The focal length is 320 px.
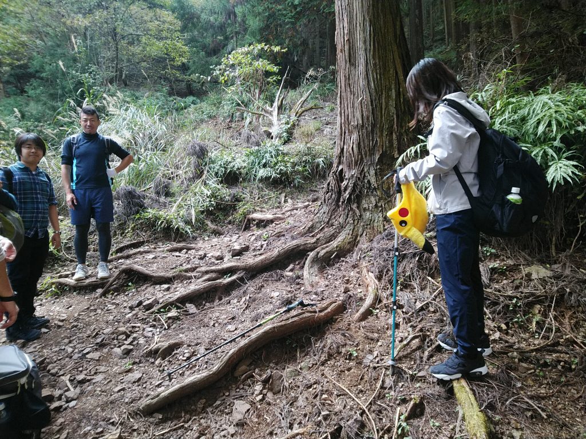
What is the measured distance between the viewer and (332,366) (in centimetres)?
243

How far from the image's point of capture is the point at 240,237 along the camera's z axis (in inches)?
193

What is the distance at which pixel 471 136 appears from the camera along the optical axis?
1.84 m

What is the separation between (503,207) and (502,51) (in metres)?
3.35

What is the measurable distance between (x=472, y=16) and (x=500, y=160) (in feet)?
17.4

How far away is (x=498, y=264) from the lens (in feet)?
9.43

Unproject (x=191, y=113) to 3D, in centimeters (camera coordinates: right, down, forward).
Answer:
(-374, -393, 1170)

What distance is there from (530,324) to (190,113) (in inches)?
469

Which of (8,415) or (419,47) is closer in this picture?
(8,415)

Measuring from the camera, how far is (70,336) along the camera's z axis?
10.4ft

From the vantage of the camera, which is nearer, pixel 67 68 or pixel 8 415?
pixel 8 415

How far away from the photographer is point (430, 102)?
1.98m

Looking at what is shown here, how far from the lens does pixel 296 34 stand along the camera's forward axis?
1220 centimetres

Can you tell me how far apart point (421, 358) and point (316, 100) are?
29.7 feet

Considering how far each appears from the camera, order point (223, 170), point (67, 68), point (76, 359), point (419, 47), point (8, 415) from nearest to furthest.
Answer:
point (8, 415), point (76, 359), point (223, 170), point (419, 47), point (67, 68)

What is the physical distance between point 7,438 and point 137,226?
4122mm

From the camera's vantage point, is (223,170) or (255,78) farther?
(255,78)

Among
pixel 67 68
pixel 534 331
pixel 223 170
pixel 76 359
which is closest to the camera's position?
pixel 534 331

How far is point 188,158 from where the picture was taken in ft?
22.1

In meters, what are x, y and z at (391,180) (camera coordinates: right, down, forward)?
(1.09, -0.43, 3.48)

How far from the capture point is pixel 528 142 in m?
2.67

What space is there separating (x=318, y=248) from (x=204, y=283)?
4.50 ft

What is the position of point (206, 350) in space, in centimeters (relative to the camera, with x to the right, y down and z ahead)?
(-76, 115, 279)
